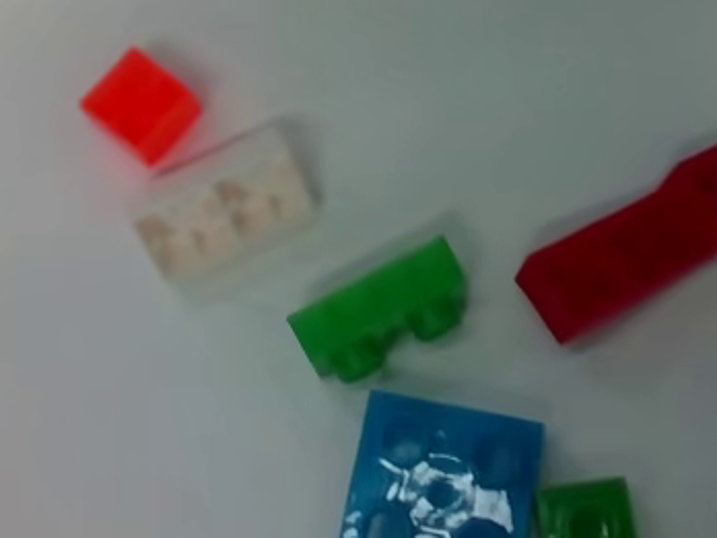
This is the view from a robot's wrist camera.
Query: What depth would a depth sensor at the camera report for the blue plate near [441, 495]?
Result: 0.21 m
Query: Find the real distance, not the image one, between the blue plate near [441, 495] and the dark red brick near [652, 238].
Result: 0.06 m
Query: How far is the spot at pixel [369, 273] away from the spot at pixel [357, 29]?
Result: 0.05 m
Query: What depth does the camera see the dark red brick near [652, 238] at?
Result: 0.22 m
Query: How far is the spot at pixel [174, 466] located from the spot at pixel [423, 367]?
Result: 0.05 m
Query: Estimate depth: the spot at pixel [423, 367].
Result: 0.23 m
